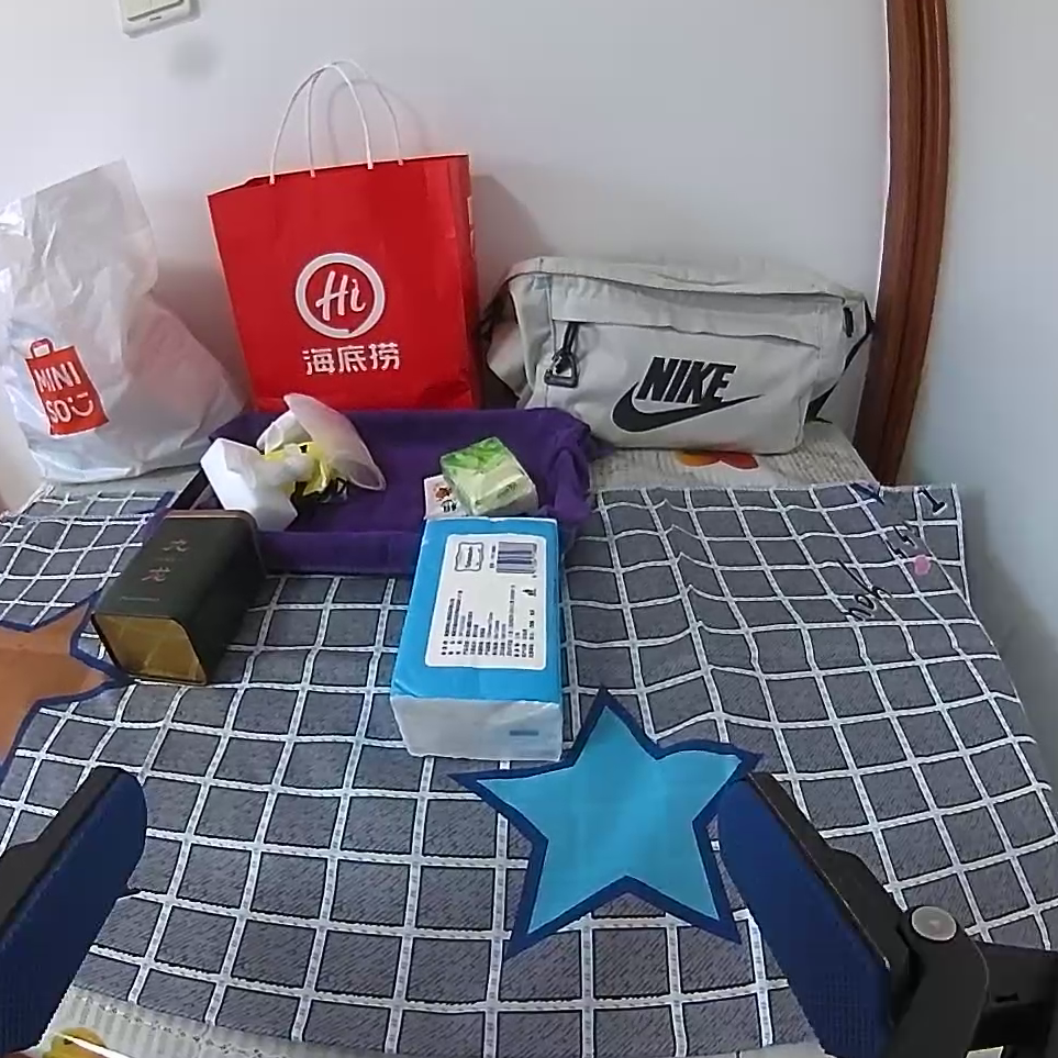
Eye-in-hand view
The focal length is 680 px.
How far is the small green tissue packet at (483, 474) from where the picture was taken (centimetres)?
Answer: The camera is 53 cm from the small green tissue packet at (483, 474).
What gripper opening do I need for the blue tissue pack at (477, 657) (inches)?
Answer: Best guess: 3 in.
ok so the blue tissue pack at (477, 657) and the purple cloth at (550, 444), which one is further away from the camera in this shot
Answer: It would be the purple cloth.
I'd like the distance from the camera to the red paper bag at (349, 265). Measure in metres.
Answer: I'd estimate 0.56 m.
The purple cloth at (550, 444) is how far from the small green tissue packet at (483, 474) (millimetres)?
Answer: Looks like 95 mm.
